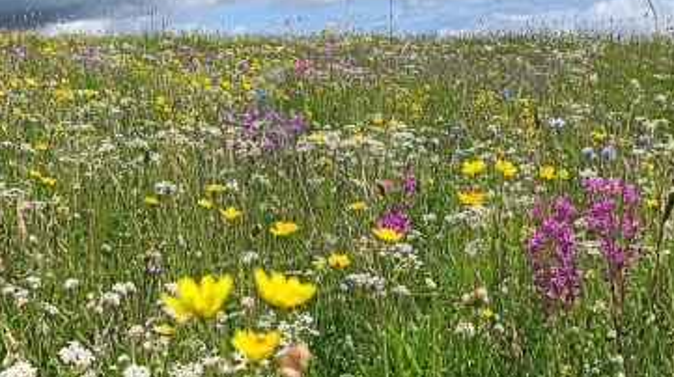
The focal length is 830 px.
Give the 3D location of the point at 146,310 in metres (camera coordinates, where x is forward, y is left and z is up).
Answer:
(2.82, 0.65, -0.41)

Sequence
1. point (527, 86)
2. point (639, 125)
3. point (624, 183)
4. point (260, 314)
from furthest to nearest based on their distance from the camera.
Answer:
point (527, 86)
point (639, 125)
point (624, 183)
point (260, 314)

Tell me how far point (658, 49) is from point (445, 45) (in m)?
2.61

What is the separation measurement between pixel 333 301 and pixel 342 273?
0.50ft

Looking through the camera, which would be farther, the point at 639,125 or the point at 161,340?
the point at 639,125

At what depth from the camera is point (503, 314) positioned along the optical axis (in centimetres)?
279

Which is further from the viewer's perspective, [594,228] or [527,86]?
[527,86]

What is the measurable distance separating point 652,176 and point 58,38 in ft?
25.8

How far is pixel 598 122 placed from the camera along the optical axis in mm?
5674

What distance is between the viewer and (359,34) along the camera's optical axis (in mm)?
11097

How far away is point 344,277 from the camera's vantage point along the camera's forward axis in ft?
9.48

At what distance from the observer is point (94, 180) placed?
3.90m

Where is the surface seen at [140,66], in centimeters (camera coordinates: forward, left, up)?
(752, 182, 113)

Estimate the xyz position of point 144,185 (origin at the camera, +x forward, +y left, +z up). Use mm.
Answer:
(4024, 945, 15)

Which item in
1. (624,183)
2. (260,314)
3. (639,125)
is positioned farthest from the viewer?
(639,125)

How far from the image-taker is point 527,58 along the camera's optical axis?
9078 millimetres

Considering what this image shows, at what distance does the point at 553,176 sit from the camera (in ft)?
13.4

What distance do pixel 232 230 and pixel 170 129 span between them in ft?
3.86

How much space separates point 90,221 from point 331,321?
122cm

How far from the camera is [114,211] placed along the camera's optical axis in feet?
12.3

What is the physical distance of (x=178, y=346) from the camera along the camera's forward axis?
254 cm

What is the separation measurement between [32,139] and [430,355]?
10.5 feet

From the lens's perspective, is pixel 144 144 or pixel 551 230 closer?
pixel 551 230
